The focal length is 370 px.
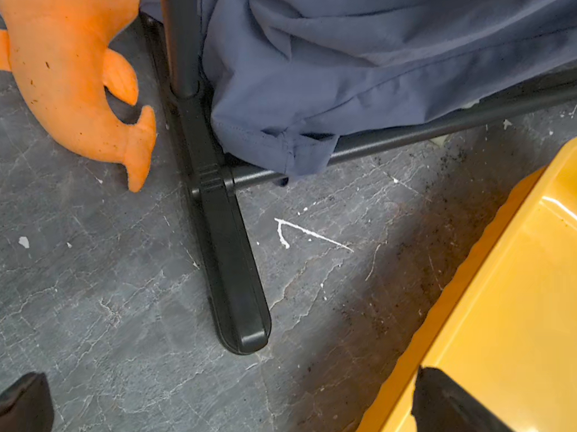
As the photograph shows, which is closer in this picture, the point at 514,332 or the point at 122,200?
the point at 122,200

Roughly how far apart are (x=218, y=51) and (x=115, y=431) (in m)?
0.266

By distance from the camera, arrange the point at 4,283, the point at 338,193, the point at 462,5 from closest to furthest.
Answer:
the point at 462,5 → the point at 4,283 → the point at 338,193

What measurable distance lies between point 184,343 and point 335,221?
0.500 ft

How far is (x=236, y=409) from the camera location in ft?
0.895

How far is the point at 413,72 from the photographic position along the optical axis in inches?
11.64

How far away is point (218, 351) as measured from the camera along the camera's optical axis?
0.915ft

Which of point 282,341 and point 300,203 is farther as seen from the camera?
point 300,203

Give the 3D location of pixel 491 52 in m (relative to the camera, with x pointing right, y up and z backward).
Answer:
(0.129, 0.101, -0.260)

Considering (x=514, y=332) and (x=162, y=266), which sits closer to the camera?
(x=162, y=266)

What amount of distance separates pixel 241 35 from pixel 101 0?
112 millimetres

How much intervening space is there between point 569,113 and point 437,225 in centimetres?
20.2

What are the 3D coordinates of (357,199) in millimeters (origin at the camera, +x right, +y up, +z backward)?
(57, 15, -340)

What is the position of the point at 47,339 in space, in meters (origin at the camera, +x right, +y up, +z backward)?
(-0.173, -0.084, -0.252)

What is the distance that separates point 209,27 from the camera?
283 mm

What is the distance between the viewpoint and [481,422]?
8.4 centimetres

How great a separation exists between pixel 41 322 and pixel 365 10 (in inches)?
11.93

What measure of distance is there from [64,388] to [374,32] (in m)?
0.297

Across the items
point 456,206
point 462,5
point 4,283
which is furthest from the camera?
point 456,206

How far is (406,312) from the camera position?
324mm

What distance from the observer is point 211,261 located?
0.857 feet

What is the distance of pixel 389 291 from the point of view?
0.325 m

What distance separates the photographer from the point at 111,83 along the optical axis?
287mm
